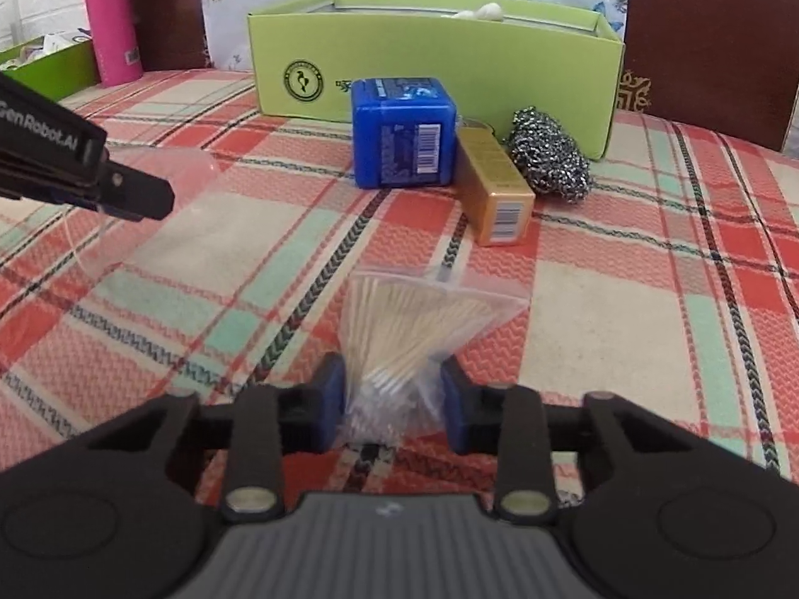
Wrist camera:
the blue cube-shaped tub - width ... 0.059 m.
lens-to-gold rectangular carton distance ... 0.221 m.
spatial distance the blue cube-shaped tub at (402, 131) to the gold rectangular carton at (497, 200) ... 0.071 m.
